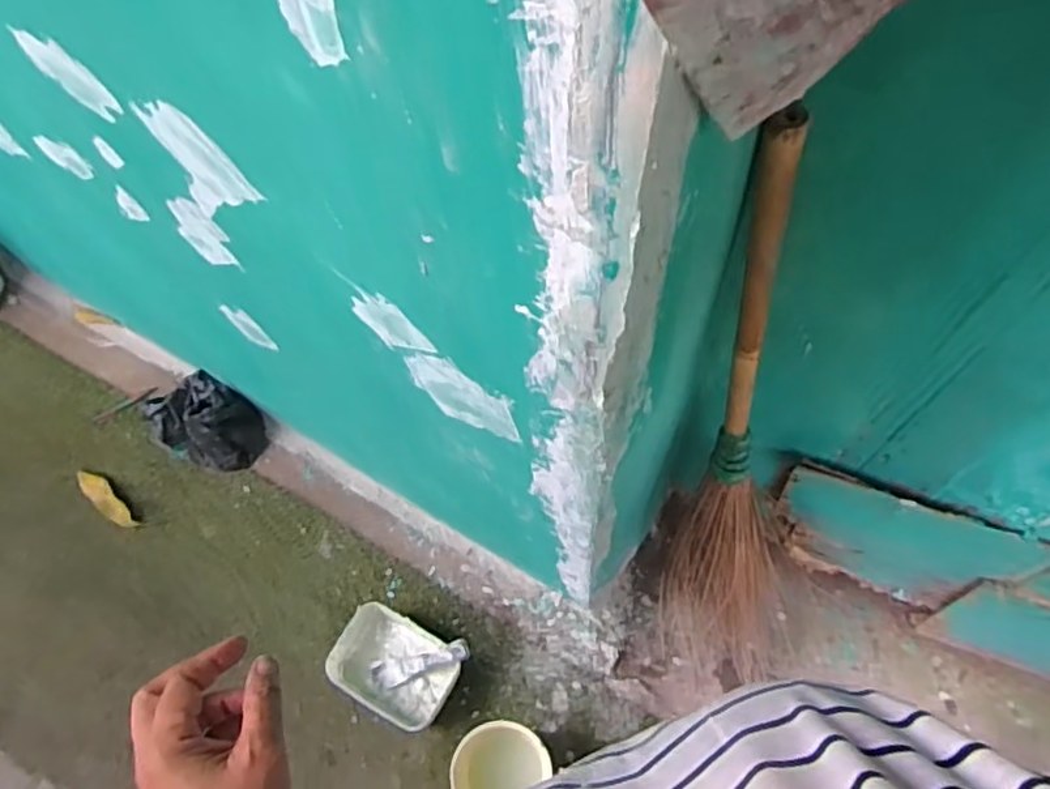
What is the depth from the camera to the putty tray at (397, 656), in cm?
129.6
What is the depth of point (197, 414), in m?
1.404
